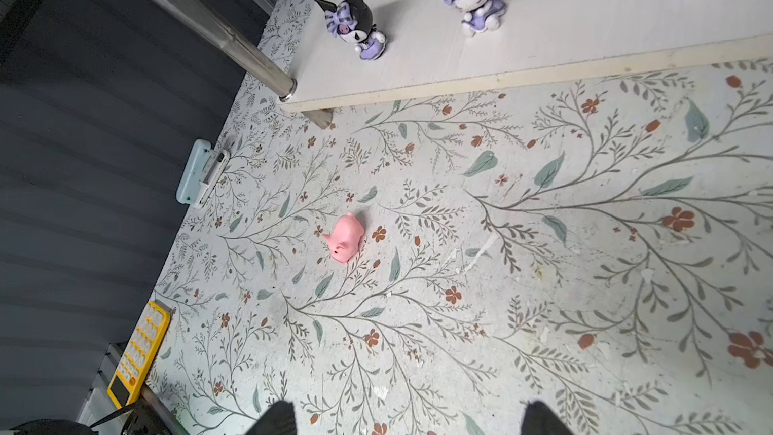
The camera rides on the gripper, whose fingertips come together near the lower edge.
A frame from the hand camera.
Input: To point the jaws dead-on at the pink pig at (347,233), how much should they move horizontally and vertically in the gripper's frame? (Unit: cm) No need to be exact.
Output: 6 centimeters to the left, 8 centimeters down
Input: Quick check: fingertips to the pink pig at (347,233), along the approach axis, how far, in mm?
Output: 244 millimeters
